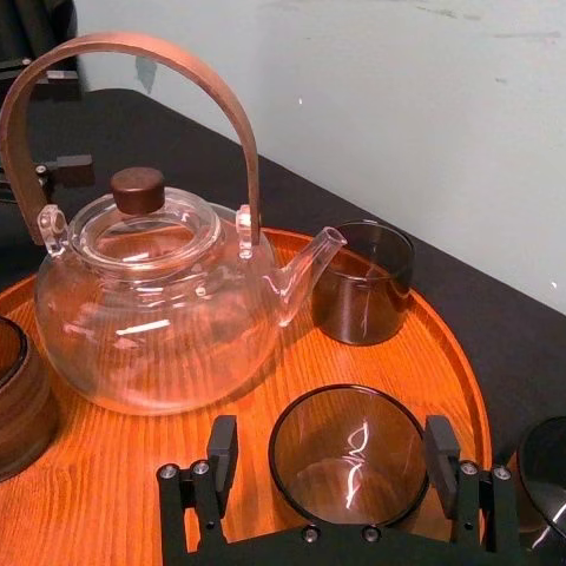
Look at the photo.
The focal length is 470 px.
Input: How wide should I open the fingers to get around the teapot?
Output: approx. 18.4 cm
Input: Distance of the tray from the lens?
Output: approx. 22.6 cm
